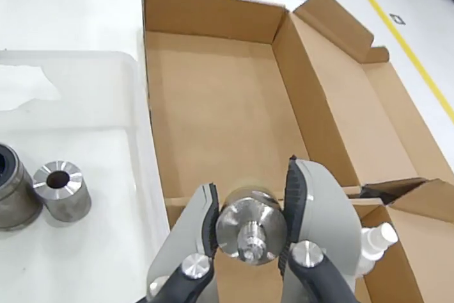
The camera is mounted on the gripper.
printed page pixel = Not in view.
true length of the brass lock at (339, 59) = No brass lock in this image.
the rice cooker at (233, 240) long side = No rice cooker in this image.
